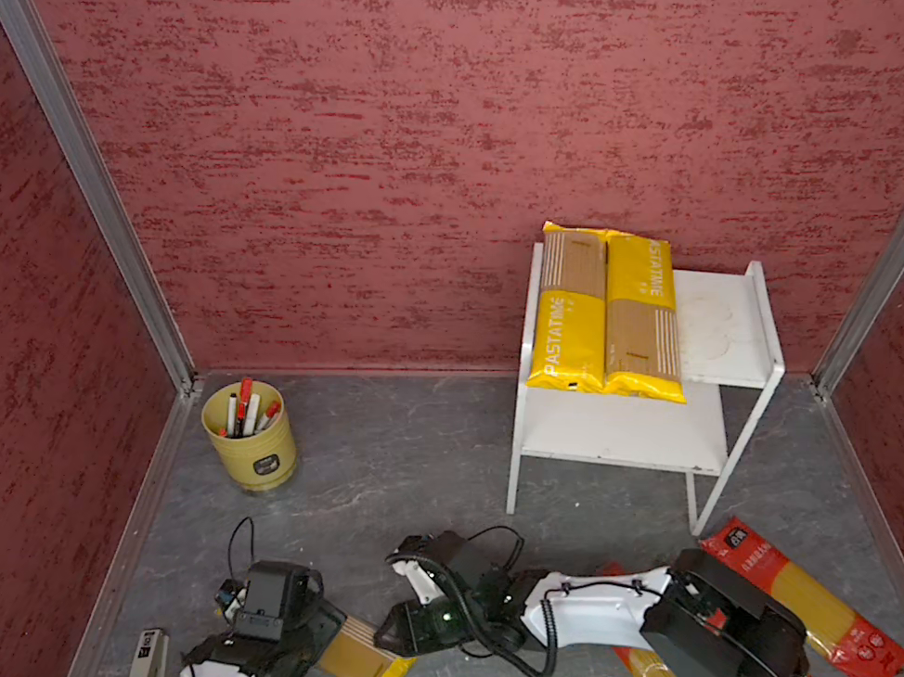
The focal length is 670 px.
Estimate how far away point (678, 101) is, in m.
0.88
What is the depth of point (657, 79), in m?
0.85
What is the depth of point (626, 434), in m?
0.93
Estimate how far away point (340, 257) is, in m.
1.06
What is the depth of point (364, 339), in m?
1.21
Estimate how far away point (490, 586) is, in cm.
75.7
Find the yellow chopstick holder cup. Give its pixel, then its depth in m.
(247, 419), 1.016 m
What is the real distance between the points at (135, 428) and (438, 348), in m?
0.53
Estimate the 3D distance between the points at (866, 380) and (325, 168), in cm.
95.4
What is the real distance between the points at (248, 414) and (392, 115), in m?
0.47
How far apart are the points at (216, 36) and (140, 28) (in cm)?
9.3
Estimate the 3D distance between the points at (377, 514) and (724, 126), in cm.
74.1
